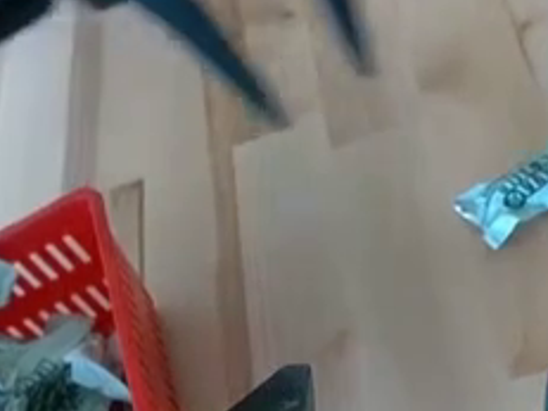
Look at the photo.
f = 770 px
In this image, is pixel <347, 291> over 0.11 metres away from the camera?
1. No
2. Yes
2
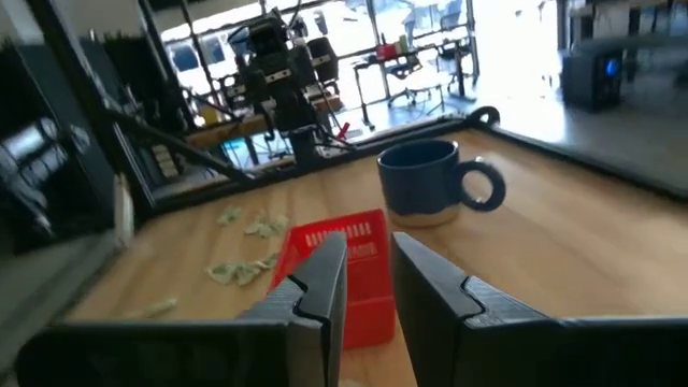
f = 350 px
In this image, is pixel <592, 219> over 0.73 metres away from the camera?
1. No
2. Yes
1
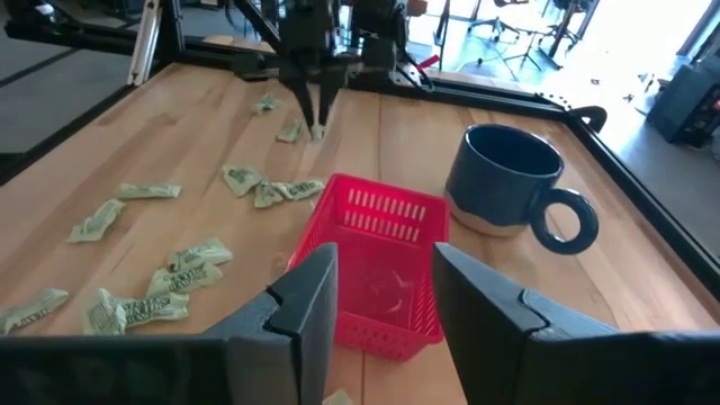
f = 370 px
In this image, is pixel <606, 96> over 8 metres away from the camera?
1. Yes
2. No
2
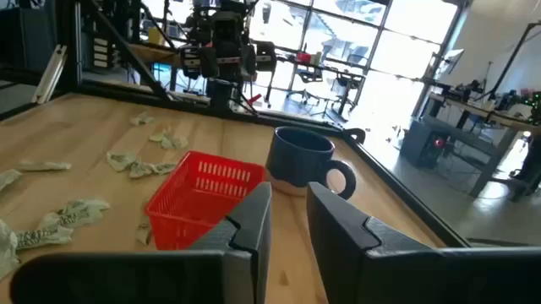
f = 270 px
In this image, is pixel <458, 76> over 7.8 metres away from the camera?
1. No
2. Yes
1
